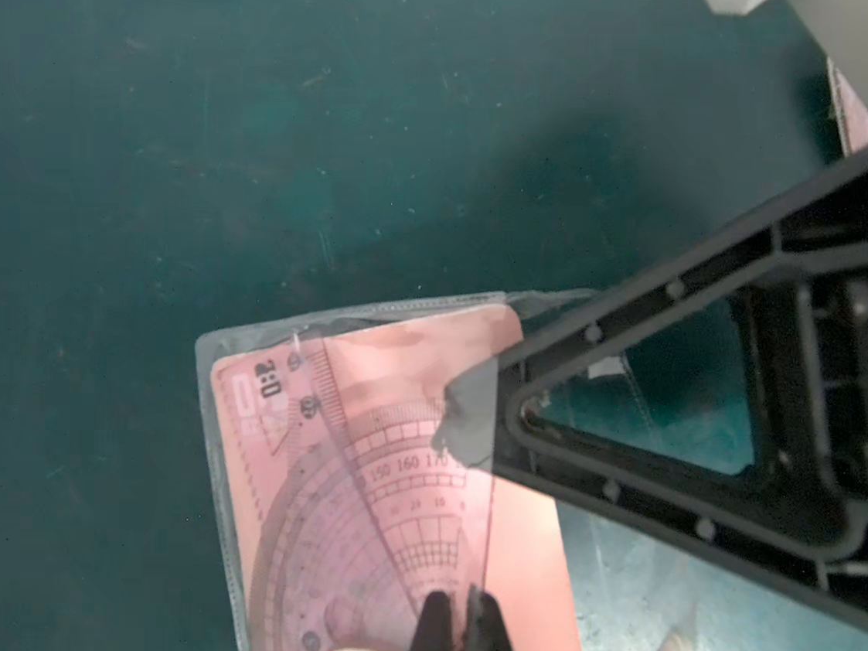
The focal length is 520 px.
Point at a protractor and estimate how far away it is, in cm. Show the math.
Pixel: (380, 515)
Endpoints: (251, 635), (468, 470)
Span in pixels = √((468 − 251)² + (635 − 470)²) = 273 px
Actual span ≈ 5.5 cm
Distance = focal length × actual span / span in pixels = 520 × 5.5 / 273 = 10.5 cm
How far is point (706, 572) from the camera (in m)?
0.14
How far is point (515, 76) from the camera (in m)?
0.15
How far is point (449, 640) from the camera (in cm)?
8.2
